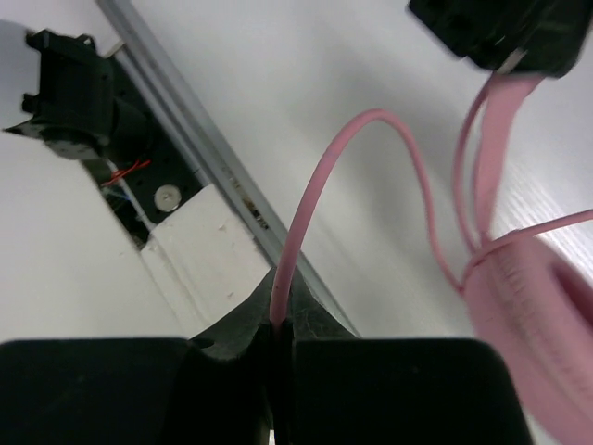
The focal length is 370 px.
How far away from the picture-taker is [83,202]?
42.8 cm

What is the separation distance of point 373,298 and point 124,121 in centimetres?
29.0

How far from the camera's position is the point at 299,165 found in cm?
36.9

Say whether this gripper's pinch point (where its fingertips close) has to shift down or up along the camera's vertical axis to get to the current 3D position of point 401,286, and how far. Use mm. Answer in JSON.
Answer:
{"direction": "down", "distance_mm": 37}

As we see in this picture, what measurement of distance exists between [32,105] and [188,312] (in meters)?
0.23

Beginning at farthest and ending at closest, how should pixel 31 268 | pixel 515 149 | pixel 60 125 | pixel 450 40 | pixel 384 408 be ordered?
pixel 31 268 → pixel 515 149 → pixel 60 125 → pixel 450 40 → pixel 384 408

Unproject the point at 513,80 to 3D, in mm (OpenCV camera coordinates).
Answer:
(109, -74, 184)

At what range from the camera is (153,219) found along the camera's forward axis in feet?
1.28

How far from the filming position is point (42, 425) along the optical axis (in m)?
0.03

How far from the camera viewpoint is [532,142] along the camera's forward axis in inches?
12.73

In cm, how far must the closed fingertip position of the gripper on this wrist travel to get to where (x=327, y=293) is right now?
21.6

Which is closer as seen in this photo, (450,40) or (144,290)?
(450,40)

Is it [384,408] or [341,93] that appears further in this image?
[341,93]

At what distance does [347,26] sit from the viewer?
1.199 ft

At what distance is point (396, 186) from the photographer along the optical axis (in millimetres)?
348

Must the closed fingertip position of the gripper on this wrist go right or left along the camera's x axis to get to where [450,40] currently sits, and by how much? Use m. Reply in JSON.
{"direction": "right", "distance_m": 0.070}

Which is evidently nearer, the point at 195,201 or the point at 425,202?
the point at 425,202

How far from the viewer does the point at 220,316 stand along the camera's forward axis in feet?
1.24

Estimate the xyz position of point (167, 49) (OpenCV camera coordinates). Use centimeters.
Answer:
(-14.8, -19.8, 40.9)

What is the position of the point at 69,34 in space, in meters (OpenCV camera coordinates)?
(-0.272, -0.227, 0.431)

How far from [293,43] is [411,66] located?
12.3cm

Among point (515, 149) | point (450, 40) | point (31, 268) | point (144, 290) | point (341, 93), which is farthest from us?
point (31, 268)

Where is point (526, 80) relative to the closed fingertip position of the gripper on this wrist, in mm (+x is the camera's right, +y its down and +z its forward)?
(122, -93, 36)

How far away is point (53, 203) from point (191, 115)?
0.20m

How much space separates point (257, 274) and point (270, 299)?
0.27 meters

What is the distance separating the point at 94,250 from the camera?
42.2 centimetres

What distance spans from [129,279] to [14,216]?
0.590ft
